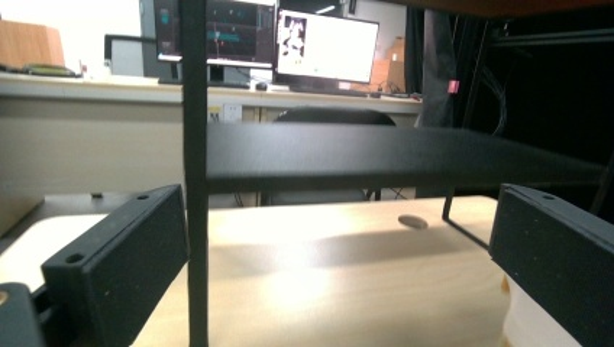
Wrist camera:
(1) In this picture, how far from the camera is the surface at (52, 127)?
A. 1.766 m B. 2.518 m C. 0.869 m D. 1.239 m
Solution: D. 1.239 m
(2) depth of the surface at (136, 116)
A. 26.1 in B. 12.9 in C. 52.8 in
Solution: C. 52.8 in
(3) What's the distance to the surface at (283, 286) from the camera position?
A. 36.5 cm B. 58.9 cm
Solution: A. 36.5 cm
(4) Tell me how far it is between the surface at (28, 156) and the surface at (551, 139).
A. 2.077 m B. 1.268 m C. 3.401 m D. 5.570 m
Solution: A. 2.077 m
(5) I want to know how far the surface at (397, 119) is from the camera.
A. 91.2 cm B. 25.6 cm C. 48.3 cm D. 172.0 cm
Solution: D. 172.0 cm
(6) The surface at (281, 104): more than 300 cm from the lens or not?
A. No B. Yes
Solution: A. No
